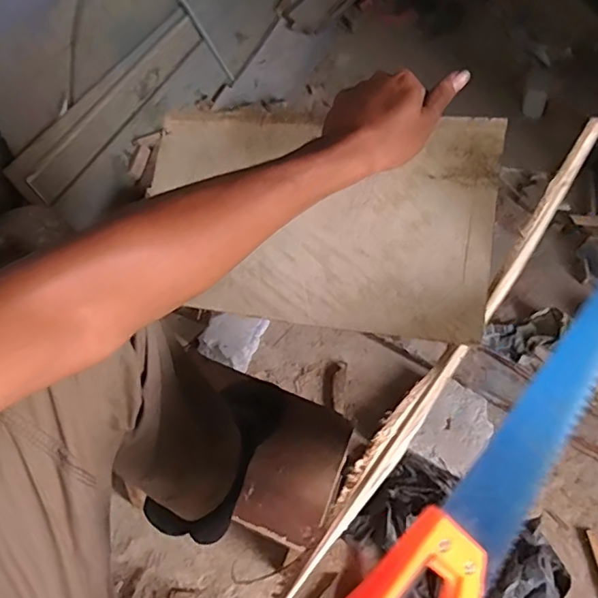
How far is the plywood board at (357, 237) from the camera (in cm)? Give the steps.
Edge pixels: (147, 194), (493, 232)
Actual size ≈ 32.1 cm
Size in the image = √((493 − 147)² + (232 − 194)²) = 348 px
Focal length ≈ 540 px
Depth = focal length × actual size / size in the image = 540 × 32.1 / 348 = 49.8 cm
